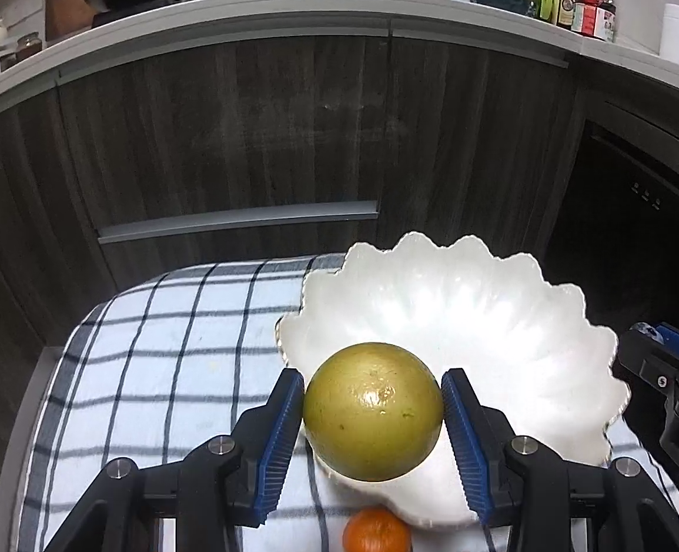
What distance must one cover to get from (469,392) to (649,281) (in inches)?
23.15

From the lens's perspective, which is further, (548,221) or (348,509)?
(548,221)

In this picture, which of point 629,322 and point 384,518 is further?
point 629,322

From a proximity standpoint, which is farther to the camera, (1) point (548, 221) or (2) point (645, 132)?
(1) point (548, 221)

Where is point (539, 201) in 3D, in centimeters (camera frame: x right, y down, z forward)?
(43.8, -16.9, 70.1)

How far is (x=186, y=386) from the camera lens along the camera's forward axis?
302mm

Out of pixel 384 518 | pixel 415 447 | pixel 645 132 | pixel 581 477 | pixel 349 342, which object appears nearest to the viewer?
pixel 581 477

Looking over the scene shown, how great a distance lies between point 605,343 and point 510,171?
50.2 cm

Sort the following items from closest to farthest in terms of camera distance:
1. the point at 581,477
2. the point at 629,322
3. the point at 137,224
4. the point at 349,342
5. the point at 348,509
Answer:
the point at 581,477, the point at 348,509, the point at 349,342, the point at 629,322, the point at 137,224

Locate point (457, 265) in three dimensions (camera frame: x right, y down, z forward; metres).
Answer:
(0.123, -0.011, 0.364)

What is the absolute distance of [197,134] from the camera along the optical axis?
0.550m

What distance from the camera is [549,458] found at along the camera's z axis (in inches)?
2.37

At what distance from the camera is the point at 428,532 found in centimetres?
20.2

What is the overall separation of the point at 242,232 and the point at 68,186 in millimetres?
388

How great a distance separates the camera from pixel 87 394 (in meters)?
0.282

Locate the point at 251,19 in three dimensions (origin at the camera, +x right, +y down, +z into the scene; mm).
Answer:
(-143, -390, 440)

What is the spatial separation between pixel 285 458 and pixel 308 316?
0.732 feet

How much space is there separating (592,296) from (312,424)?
2.346 ft

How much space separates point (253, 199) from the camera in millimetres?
642

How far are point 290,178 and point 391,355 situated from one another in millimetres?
566

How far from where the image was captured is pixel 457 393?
93 mm

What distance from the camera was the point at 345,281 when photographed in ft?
1.123

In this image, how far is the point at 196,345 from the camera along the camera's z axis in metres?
0.339
